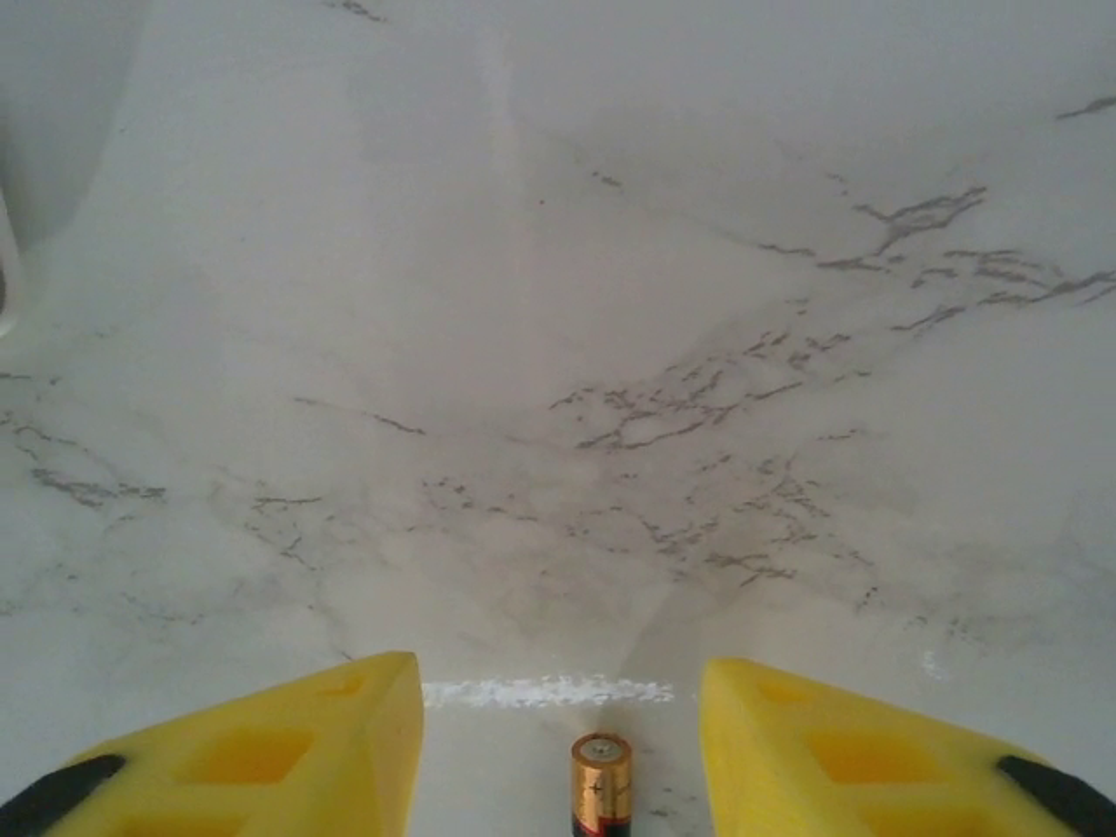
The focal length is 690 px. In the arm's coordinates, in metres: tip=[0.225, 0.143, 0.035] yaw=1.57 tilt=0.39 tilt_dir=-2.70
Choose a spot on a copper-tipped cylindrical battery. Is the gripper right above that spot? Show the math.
Copper-tipped cylindrical battery: at (602, 757)
Going straight down, the gripper lands at: (589, 621)
Gap right in the picture ≈ 0.003 m
Gap up in the picture ≈ -0.022 m
Picture right, in the arm's axes = (cos(yaw), sin(yaw)) = (cos(1.57), sin(1.57)) = (0.001, 1.000)
Picture up, in the arm's axes = (-sin(yaw), cos(yaw)) = (-1.000, 0.001)
Move = gap right × picture right + gap up × picture up = 0.003 × (0.001, 1.000) + (-0.022) × (-1.000, 0.001) = (0.022, 0.003) m
Target = tip + move = (0.225, 0.143) + (0.022, 0.003) = (0.247, 0.146) m
Length of the move = √(0.022² + 0.003²) = 0.022 m
Lined up (within 0.02 m)? 0.022 ≥ 0.02, so no
